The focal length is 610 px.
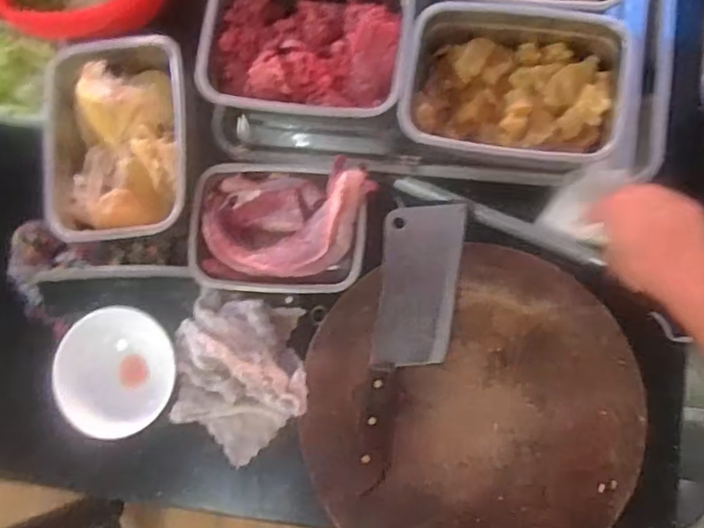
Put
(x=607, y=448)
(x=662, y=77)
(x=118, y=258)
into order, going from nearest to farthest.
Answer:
(x=607, y=448)
(x=662, y=77)
(x=118, y=258)

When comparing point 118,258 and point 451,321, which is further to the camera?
point 118,258

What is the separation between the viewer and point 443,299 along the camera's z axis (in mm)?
618

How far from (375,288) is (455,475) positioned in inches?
8.03

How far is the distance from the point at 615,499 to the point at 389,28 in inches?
20.18

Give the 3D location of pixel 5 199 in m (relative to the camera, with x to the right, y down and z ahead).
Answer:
(-0.571, -0.105, 1.044)

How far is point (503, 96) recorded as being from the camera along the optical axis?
0.623 m

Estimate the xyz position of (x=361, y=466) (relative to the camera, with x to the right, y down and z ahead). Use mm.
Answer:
(11, 200, 596)

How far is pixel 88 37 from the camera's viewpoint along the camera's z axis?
2.377ft

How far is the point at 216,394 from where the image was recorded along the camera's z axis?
0.657 meters

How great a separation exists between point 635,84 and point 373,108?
288mm

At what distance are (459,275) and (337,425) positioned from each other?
0.198 m

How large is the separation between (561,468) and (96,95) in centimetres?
60.5

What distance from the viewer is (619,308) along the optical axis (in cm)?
60.5

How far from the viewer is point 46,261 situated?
69.1 cm

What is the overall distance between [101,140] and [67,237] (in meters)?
0.114

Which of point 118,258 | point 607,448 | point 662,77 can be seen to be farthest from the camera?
point 118,258

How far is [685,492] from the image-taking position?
1110 mm

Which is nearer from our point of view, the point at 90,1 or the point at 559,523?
the point at 559,523

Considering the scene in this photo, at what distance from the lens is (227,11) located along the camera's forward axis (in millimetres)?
653

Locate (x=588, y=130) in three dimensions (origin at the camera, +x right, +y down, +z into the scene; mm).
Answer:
(241, -135, 609)

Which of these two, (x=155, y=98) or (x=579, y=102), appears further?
(x=155, y=98)

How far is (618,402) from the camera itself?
1.869ft
